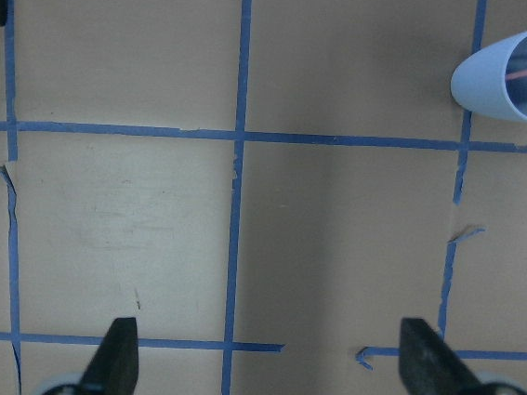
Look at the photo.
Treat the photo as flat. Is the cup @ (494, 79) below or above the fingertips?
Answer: In the photo, the cup @ (494, 79) is above the fingertips.
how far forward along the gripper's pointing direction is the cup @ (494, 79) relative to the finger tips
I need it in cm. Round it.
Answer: Roughly 21 cm.
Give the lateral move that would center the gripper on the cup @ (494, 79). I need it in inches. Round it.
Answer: Just about 8 in to the right.
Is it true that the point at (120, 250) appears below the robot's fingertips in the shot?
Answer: No.
